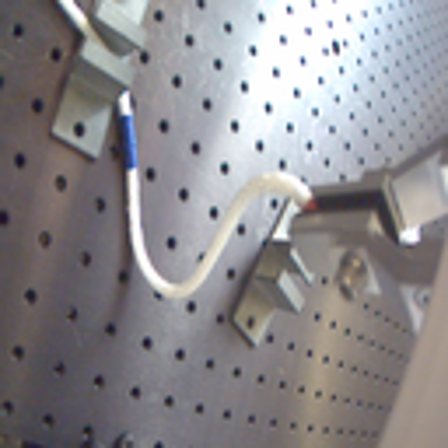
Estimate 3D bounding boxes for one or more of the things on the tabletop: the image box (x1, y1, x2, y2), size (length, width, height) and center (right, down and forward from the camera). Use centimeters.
- gray metal bracket: [234, 203, 312, 346], [7.3, 5.5, 2.9], [4.0, 3.0, 26.0] cm

